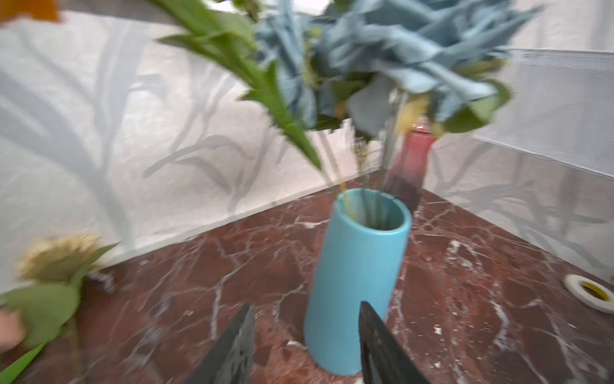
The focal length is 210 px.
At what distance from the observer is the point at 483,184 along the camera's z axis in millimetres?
631

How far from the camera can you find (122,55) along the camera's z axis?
0.313 metres

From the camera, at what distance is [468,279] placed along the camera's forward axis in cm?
42.5

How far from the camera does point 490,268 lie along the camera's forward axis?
0.453 metres

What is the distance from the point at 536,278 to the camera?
442mm

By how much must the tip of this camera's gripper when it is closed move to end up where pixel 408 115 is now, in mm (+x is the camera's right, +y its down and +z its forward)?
(60, -92, 31)

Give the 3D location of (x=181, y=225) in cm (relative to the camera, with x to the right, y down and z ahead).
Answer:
(-27.6, 7.0, 47.5)

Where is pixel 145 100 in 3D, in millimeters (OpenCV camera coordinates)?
(-262, -139, 351)

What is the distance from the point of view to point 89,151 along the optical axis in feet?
1.100

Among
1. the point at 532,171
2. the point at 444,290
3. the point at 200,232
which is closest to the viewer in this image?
the point at 444,290

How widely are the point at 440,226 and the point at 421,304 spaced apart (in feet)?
0.831

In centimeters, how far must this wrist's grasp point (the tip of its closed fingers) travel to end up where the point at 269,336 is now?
26.5

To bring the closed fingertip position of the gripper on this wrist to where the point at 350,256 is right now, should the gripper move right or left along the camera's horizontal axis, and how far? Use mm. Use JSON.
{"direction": "right", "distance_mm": 40}

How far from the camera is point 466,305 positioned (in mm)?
377

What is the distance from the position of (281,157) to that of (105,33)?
0.366m

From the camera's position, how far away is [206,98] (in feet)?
1.326

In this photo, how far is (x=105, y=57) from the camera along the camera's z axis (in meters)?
0.304

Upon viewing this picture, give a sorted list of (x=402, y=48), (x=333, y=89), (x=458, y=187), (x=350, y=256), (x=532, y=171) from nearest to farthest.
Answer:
1. (x=402, y=48)
2. (x=333, y=89)
3. (x=350, y=256)
4. (x=532, y=171)
5. (x=458, y=187)

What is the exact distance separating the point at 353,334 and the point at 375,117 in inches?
8.18

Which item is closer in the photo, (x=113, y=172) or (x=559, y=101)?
(x=113, y=172)

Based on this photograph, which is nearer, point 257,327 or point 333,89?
point 333,89

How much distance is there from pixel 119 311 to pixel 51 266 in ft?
0.404

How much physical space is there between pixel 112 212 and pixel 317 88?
1.414 feet

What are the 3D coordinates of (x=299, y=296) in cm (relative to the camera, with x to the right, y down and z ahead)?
(-1.1, 16.6, 36.4)

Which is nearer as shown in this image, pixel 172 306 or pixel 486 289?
pixel 172 306

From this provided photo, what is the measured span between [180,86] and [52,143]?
0.631 feet

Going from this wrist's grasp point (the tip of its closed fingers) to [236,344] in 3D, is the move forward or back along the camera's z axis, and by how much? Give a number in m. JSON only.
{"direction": "back", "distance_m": 0.023}
